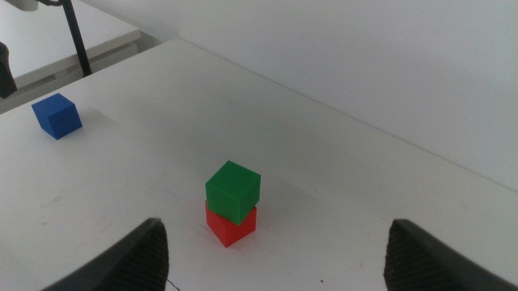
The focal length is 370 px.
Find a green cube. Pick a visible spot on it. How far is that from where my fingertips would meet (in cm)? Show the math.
Where the fingertips would meet: at (279, 242), depth ≈ 11.9 cm
Green cube: at (232, 186), depth ≈ 44.8 cm
Ahead = object depth - fingertip depth = 44.8 - 11.9 = 32.9 cm
Right of the fingertips ≈ -3.9 cm
Down from the fingertips ≈ 1.9 cm
Total distance = sqrt(ahead^2 + right^2 + down^2) = sqrt(32.9^2 + (-3.9)^2 + 1.9^2) = 33.2 cm
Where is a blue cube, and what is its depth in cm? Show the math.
Pixel: (54, 109)
Opposite edges: (49, 97), (66, 134)
Span in the image = sqrt((66 - 49)^2 + (134 - 97)^2) = 41 px
Physical span ≈ 7.0 cm
Depth = focal length * physical span / span in the image = 370 * 7.0 / 41 = 63.2 cm
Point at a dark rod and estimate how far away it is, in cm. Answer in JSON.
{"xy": [74, 36], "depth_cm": 78.3}
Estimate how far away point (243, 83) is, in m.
0.780
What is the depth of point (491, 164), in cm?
60.2
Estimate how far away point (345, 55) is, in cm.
66.1
